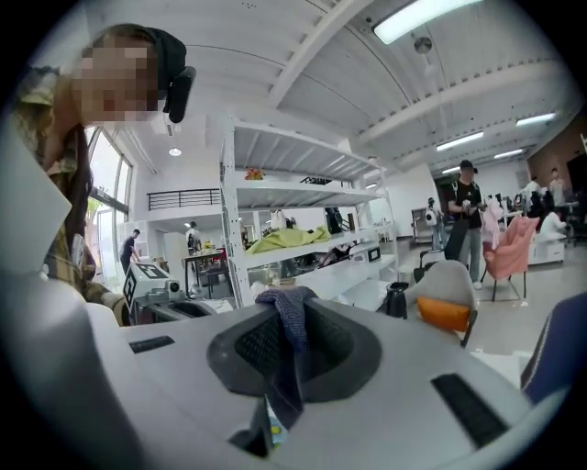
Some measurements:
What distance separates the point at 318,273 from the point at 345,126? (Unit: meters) 2.59
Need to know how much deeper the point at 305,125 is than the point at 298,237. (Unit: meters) 0.76
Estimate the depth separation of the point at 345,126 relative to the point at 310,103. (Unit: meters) 0.56
